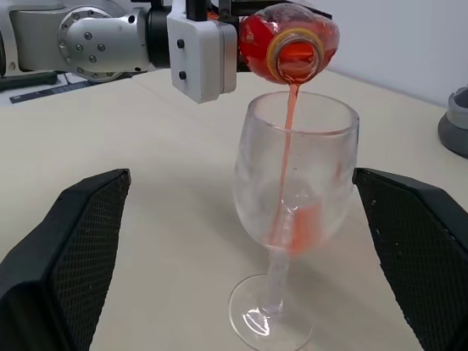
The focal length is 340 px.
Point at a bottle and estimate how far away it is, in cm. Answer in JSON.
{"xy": [289, 43], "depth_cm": 18.7}
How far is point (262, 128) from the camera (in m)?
0.171
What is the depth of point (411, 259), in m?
0.074
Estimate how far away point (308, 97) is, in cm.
18.9
